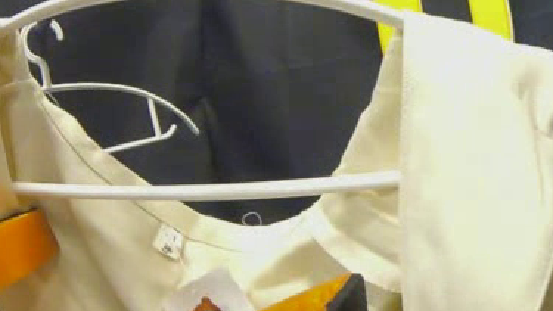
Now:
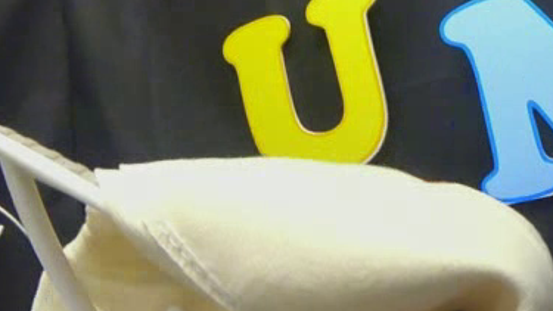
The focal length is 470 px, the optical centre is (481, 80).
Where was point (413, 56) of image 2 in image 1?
out of view
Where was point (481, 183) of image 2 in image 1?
out of view
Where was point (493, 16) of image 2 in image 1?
out of view
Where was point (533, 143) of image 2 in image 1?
out of view
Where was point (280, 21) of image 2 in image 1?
out of view
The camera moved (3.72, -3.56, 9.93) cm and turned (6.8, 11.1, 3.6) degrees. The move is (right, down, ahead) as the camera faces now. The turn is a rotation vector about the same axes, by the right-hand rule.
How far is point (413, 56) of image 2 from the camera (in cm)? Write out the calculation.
Match in image 1: out of view, so can't triangulate
Estimated depth ~ 63.5 cm
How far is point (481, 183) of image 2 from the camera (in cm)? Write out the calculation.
Match in image 1: out of view, so can't triangulate
Estimated depth ~ 60.2 cm
